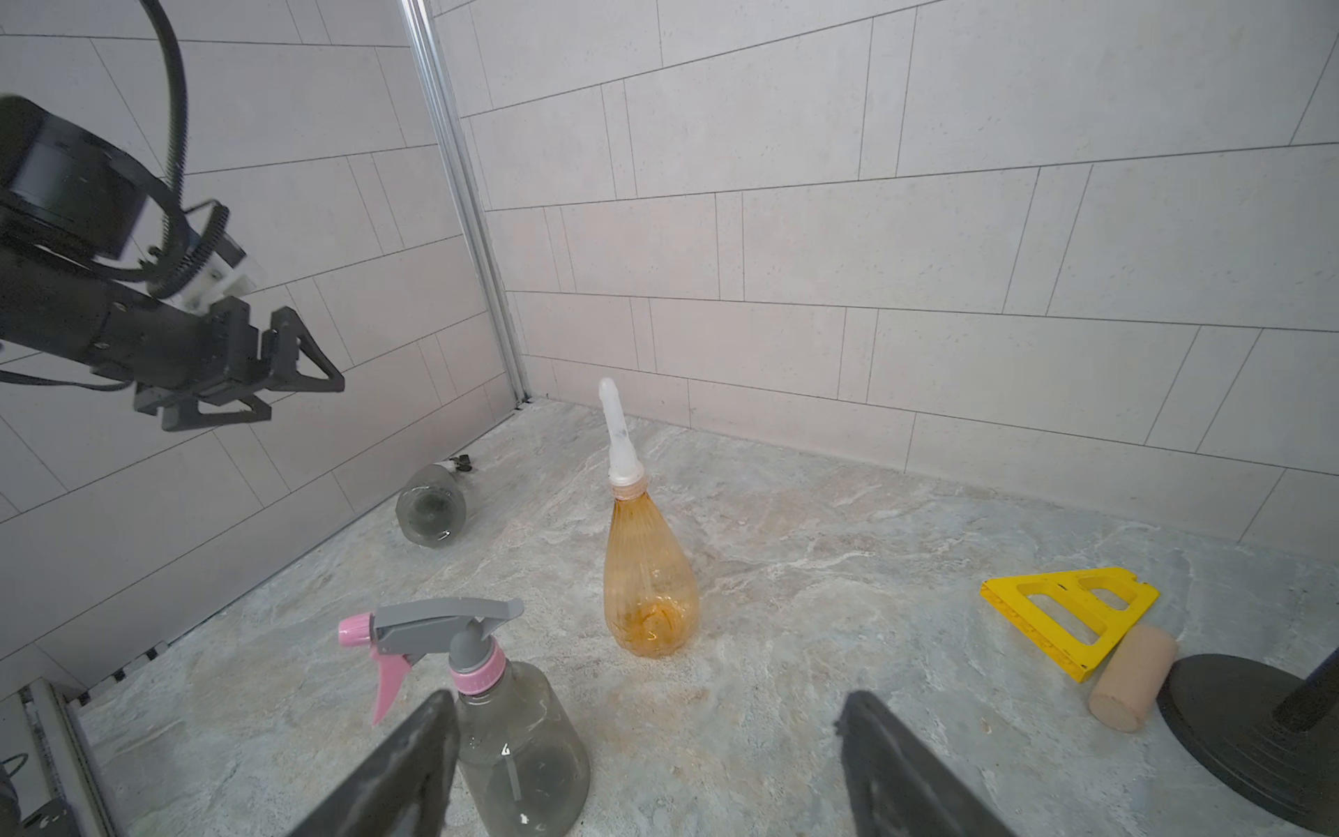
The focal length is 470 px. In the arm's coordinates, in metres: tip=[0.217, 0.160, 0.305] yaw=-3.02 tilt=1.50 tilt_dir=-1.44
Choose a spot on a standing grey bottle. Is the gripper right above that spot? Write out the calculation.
Standing grey bottle: at (519, 747)
Going straight down, the gripper lands: below the image
Error right in the image ≈ -0.114 m
Error up in the image ≈ 0.110 m
Image right, in the arm's axes = (cos(yaw), sin(yaw)) = (cos(-3.02), sin(-3.02)) = (-0.993, -0.121)
Image up, in the arm's axes = (-sin(yaw), cos(yaw)) = (0.121, -0.993)
Move = error right × image right + error up × image up = -0.114 × (-0.993, -0.121) + 0.110 × (0.121, -0.993) = (0.127, -0.095) m
New position = tip + move = (0.217, 0.160) + (0.127, -0.095) = (0.344, 0.065) m
Distance to move = √(0.127² + (-0.095)²) = 0.159 m
Lined up (within 0.02 m)? 0.159 ≥ 0.02, so no
